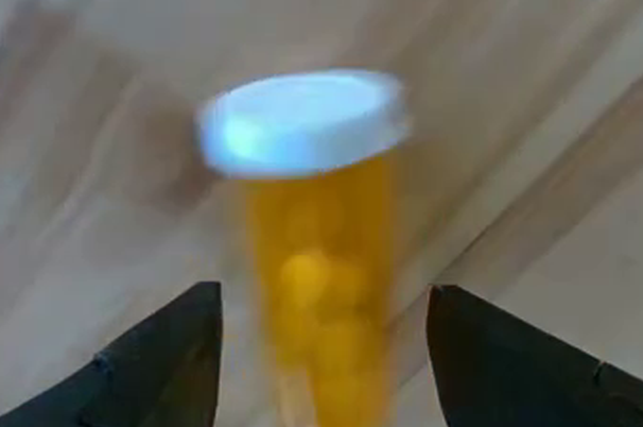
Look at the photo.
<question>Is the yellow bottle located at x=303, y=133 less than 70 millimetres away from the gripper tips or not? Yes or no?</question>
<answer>Yes.</answer>
